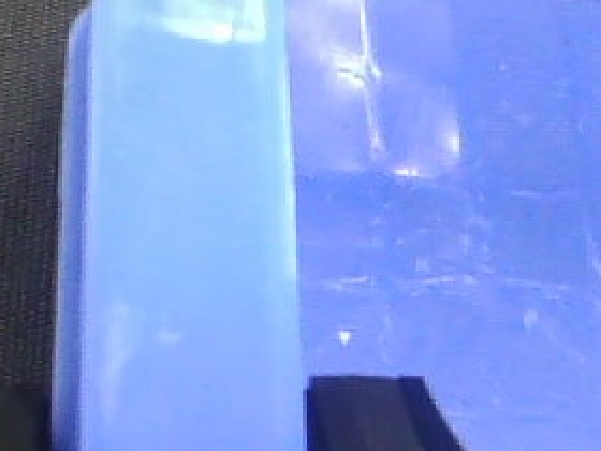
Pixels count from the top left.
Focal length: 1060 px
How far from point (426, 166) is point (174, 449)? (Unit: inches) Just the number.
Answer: 8.5
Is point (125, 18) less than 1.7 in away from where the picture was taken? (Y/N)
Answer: N
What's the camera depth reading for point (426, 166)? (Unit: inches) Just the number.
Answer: 11.8
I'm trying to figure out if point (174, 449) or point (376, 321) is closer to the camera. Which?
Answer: point (174, 449)
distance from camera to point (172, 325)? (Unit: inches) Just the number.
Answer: 3.6
